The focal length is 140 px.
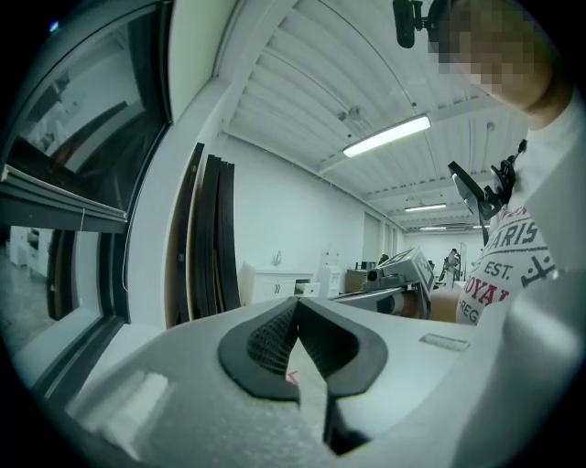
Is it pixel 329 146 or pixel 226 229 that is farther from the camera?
pixel 329 146

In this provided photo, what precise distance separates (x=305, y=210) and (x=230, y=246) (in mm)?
1722

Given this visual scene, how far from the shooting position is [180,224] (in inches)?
30.42

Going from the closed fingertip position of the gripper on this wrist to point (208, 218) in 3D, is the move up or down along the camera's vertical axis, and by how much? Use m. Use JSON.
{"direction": "up", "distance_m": 0.163}

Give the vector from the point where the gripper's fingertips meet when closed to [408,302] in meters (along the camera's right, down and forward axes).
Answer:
(0.147, 0.041, 0.031)

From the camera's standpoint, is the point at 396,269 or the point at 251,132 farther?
the point at 251,132

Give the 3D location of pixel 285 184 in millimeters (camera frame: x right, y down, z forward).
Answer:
(-137, -837, 2323)

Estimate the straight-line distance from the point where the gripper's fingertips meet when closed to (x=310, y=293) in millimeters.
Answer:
1837

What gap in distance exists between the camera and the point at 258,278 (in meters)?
1.558

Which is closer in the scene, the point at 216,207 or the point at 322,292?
the point at 216,207

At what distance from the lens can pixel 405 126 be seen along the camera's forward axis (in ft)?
3.106

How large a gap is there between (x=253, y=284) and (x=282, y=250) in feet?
2.661

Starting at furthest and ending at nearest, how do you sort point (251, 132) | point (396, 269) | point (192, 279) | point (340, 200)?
point (340, 200)
point (251, 132)
point (192, 279)
point (396, 269)

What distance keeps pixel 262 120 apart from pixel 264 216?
1428 mm

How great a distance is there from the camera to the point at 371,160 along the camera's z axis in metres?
2.098

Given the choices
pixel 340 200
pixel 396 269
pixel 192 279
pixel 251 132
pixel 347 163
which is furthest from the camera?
pixel 340 200

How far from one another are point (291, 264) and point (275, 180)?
1445 mm

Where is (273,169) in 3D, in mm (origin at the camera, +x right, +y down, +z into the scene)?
(-335, -1066, 2213)

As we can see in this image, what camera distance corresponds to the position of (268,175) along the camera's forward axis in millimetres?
2163

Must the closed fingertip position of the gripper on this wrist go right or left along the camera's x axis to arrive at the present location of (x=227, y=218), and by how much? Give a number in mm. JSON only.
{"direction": "left", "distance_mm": 533}

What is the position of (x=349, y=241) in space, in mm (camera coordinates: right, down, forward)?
(1345, 232, 3164)

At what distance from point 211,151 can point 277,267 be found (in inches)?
77.47

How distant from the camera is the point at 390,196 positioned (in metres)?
2.893

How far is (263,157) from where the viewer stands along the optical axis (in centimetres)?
211.9

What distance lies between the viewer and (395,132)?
1072 mm

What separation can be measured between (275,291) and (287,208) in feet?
4.362

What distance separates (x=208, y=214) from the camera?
963mm
